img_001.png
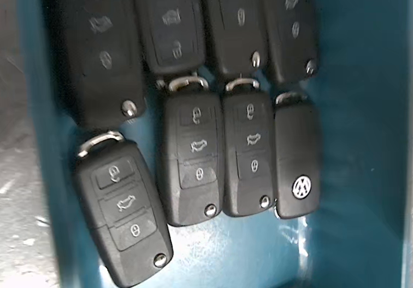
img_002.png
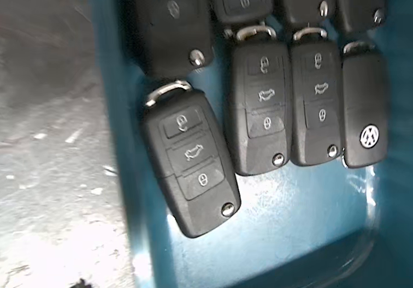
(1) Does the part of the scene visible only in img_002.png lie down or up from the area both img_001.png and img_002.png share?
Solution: Down.
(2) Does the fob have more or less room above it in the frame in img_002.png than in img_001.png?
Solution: Less.
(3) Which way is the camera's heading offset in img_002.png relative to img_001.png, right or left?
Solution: Left.
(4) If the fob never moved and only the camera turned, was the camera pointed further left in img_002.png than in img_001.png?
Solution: Yes.
